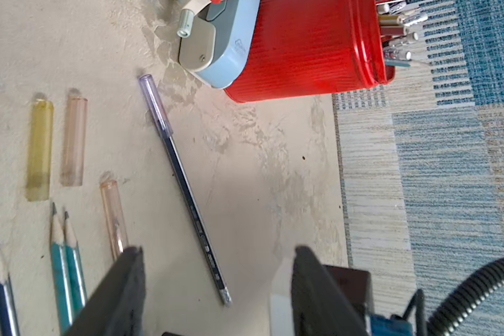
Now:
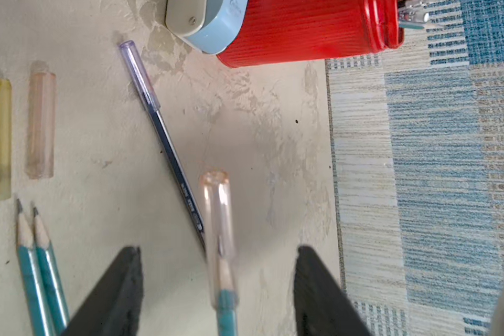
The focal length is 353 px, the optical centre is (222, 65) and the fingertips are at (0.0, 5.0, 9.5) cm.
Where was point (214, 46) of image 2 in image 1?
[221, 81]
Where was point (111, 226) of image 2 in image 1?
[128, 237]
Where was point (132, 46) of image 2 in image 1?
[150, 79]
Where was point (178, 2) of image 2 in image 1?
[190, 42]
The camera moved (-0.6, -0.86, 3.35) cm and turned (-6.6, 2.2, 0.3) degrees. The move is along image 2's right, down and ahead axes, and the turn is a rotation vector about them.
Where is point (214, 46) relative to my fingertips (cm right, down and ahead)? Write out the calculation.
Same point in image 1: (221, 81)
Lens distortion: small
Without the rotation = (221, 81) rotated by (6.6, -2.2, -0.3) degrees = (207, 40)
Shift in x = 207 - 214 = -7 px, too small to triangulate
Depth ≈ 26.2 cm
Right of the camera = (x - centre x) · depth / focal length = (214 - 222) · 26.2 / 353 = -0.6 cm
Down from the camera = (y - centre y) · depth / focal length = (46 - 65) · 26.2 / 353 = -1.4 cm
From the fingertips = (right, down, depth) - fingertips = (-0.6, -1.4, 26.2) - (0.0, 5.0, 9.5) = (-0.6, -6.4, 16.7) cm
If I closed now, would that point be between the fingertips? no
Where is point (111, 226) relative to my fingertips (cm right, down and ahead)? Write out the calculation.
Same point in image 1: (128, 237)
Lens distortion: small
Without the rotation = (128, 237) rotated by (6.6, -2.2, -0.3) degrees = (119, 191)
Shift in y = 191 - 226 = -35 px
Pixels from centre = 191 - 65 = 126 px
Depth = (focal length · move down - pixels from centre · move ahead) / shift = (353 · (-0.86) - 126 · 3.35) / (-35) = (-303.58 - 422.1) / (-35) = -725.68 / (-35) = 20.7 cm
Right of the camera ≈ -6.5 cm
Down from the camera ≈ 8.8 cm
From the fingertips = (right, down, depth) - fingertips = (-6.5, 8.8, 20.7) - (0.0, 5.0, 9.5) = (-6.5, 3.8, 11.2) cm
If I closed now, would that point be between the fingertips? no
